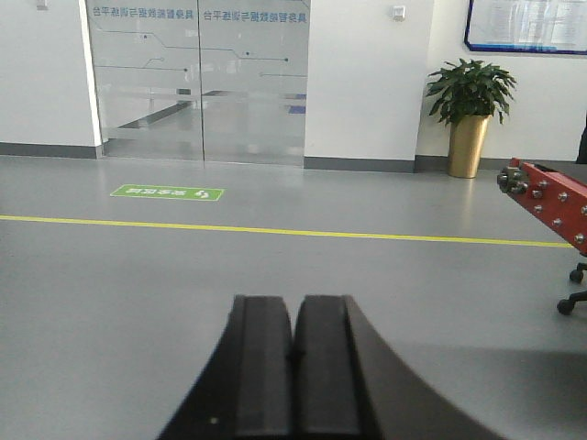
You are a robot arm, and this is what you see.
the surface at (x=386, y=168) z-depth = 3.90 m.
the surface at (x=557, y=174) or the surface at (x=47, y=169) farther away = The surface at (x=47, y=169).
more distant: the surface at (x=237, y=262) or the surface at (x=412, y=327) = The surface at (x=237, y=262).
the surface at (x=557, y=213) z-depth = 0.90 m.
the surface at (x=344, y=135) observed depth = 3.83 m.
